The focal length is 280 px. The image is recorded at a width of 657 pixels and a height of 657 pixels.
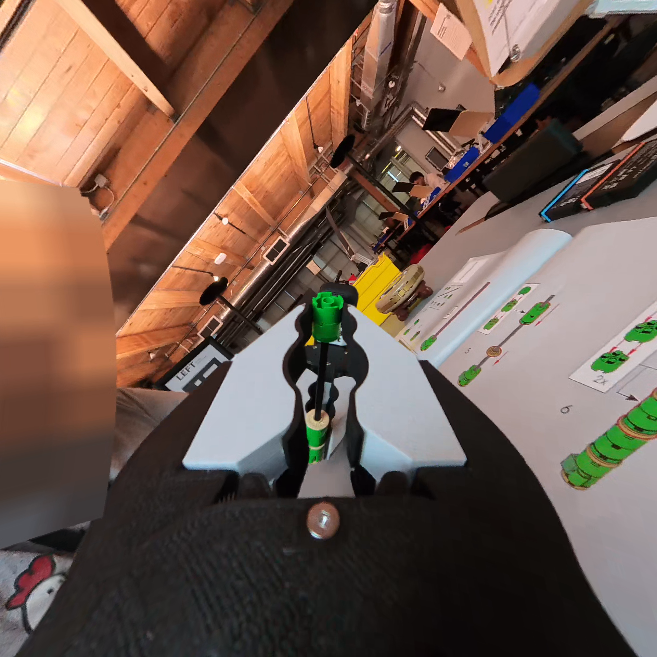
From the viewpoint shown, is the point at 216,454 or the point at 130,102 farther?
the point at 130,102

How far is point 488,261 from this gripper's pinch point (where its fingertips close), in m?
0.286

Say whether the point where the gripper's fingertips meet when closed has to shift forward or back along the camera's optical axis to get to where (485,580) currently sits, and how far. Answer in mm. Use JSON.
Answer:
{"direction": "back", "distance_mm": 110}

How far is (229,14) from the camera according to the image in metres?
2.625

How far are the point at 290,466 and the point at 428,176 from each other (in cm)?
407.2

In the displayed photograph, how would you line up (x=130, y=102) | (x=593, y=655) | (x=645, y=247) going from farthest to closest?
(x=130, y=102), (x=645, y=247), (x=593, y=655)

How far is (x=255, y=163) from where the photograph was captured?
4877mm

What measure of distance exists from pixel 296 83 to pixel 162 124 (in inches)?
55.08

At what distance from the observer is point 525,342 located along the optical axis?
0.177 meters

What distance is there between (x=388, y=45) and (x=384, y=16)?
0.559 meters

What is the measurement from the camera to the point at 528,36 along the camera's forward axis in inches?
9.58

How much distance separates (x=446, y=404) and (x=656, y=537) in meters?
0.068

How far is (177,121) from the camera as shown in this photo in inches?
108.59

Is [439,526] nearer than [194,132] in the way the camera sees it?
Yes

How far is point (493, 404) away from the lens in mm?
160

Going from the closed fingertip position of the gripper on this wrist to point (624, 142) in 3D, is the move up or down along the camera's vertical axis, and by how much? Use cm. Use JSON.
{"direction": "up", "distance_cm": 17.6}

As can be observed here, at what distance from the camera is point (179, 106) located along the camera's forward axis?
2.749m

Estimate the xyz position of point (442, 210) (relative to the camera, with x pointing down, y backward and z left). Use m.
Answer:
(-1.402, -3.268, -1.353)

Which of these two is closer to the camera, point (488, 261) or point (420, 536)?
point (420, 536)

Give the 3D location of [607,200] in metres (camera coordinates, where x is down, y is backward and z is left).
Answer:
(-0.099, -0.214, -0.217)

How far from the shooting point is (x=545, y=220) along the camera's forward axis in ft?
0.936

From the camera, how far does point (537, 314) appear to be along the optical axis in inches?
7.30

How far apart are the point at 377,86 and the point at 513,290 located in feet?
19.205

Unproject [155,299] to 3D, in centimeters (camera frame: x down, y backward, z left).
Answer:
(-50.9, -491.5, 309.0)

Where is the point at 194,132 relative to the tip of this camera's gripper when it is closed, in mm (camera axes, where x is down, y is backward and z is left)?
(-1967, -2629, 1350)

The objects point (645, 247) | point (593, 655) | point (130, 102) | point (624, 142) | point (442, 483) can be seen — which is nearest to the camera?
point (593, 655)

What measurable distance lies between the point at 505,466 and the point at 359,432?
0.110ft
